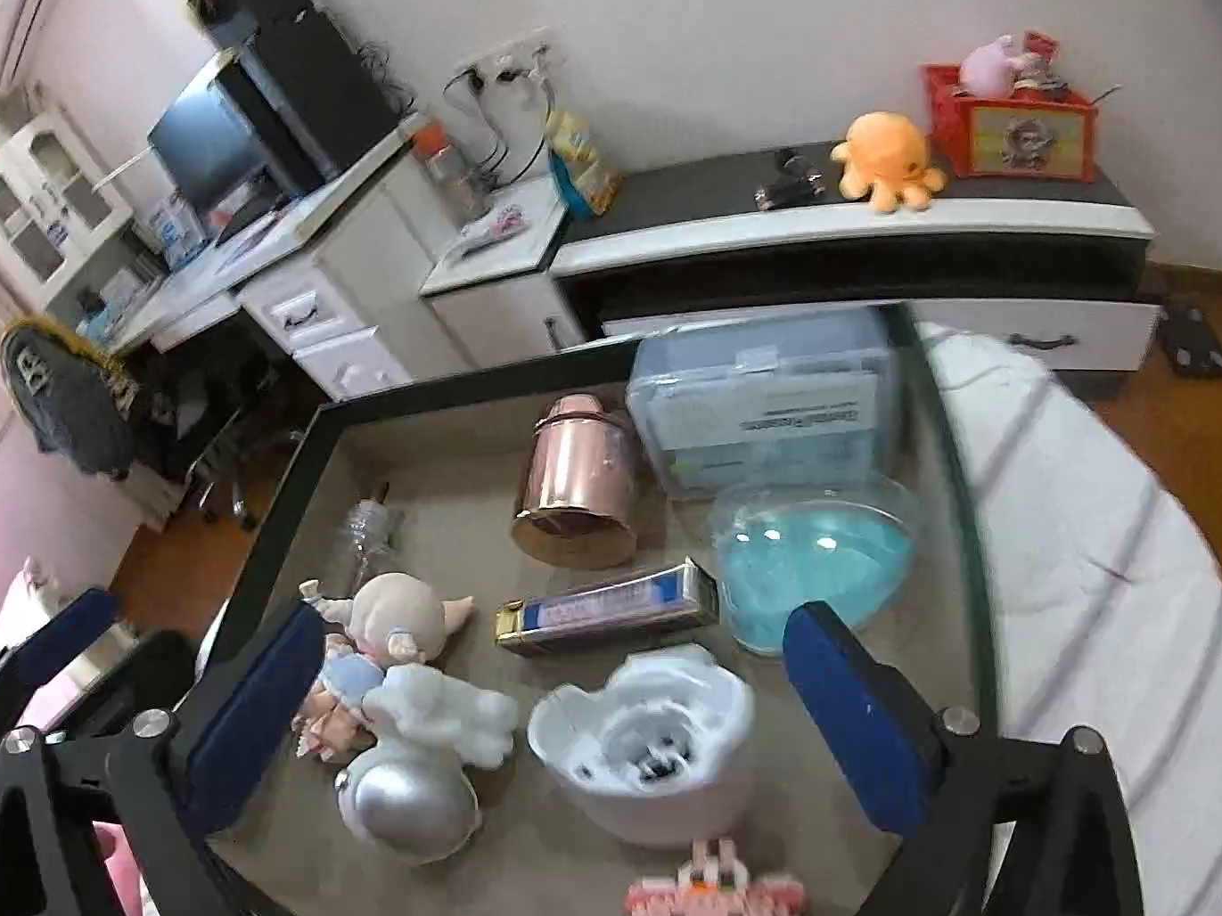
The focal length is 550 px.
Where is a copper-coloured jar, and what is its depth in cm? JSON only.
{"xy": [578, 494], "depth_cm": 18.6}
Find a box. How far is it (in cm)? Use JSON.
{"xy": [761, 401], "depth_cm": 16.4}
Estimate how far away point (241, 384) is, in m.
1.567
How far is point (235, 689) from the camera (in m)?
0.074
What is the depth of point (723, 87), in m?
0.905
